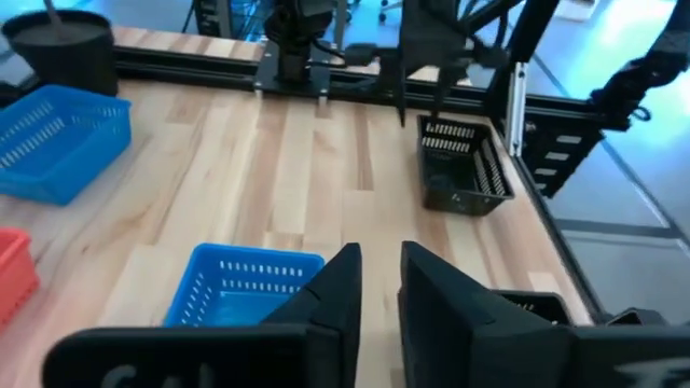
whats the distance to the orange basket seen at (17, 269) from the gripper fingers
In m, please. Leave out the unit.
0.341
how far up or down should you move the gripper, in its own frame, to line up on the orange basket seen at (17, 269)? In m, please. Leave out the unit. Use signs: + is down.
0.101
